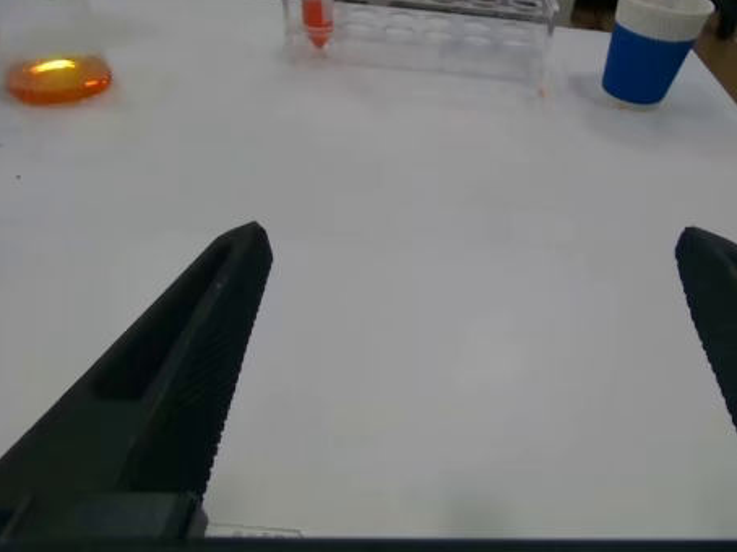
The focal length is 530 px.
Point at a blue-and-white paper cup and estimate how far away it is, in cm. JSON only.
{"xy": [656, 33], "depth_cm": 43.1}
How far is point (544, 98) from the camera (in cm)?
48.5
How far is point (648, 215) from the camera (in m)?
0.371
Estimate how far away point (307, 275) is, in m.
0.300
